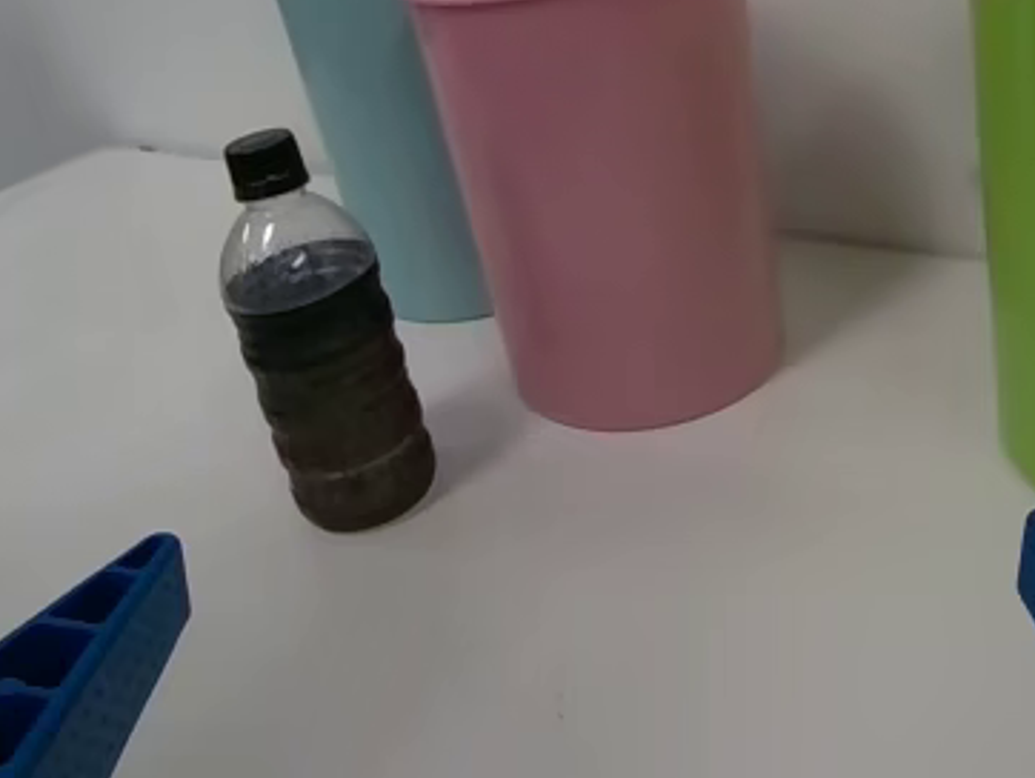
Question: How wide is the bottle located at [307, 301] where the fingers would close on it? (in cm) No need to be exact. Number only.
Answer: 7

Question: Let me check the distance from the light blue bin located at [364, 72] to the bottle located at [307, 301]. (in cm) No need to be exact. Number only.
Answer: 19

Question: Which is further off, the light blue bin located at [364, 72] or the slightly pink bin located at [601, 124]?
Answer: light blue bin

Question: Give an estimate of the overall length of the bottle located at [307, 301]. (in cm) No need to be exact. Number only.
Answer: 18

